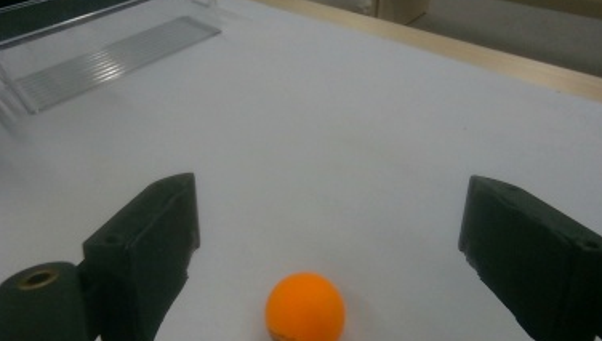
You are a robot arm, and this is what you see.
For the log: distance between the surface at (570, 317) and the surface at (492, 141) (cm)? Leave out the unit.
26
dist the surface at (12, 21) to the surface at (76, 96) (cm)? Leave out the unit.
11
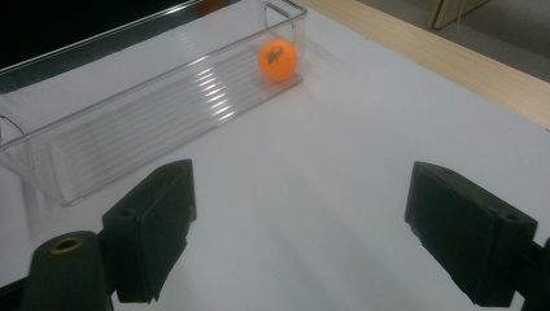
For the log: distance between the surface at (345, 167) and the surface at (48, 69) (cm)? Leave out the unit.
27
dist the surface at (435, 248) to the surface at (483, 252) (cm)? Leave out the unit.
2
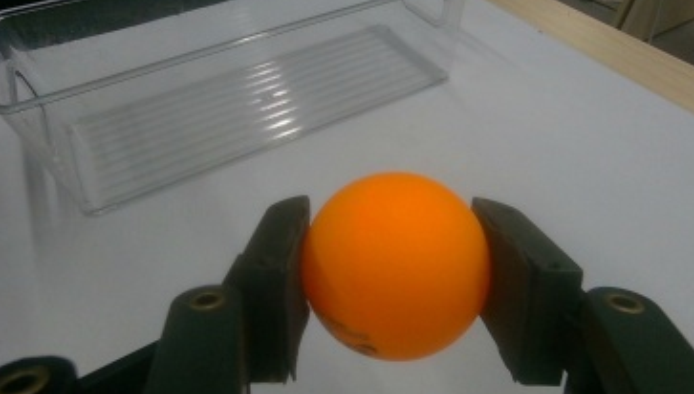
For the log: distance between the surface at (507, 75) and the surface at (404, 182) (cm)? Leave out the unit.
26
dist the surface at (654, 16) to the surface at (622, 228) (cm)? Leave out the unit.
169
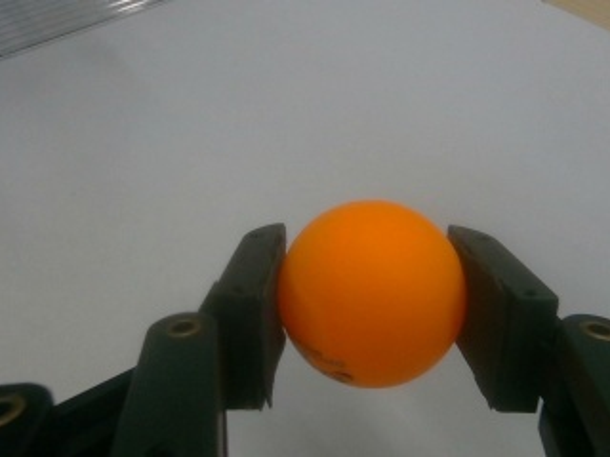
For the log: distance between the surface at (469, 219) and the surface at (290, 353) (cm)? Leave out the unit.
11
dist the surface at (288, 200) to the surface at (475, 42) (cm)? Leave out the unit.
20
